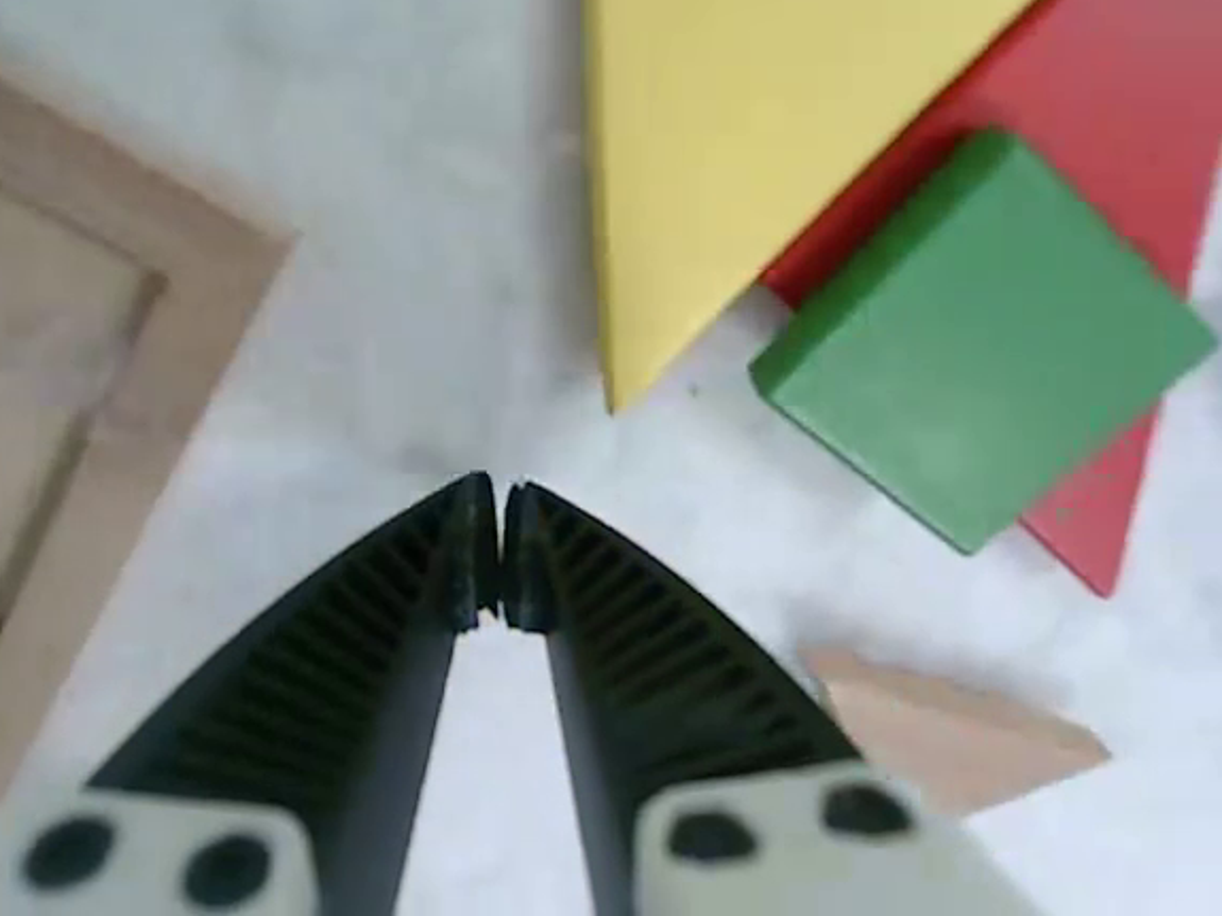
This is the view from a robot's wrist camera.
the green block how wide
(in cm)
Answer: About 4.2 cm
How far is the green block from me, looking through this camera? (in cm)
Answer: About 12.2 cm
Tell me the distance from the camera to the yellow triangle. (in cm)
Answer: About 12.2 cm
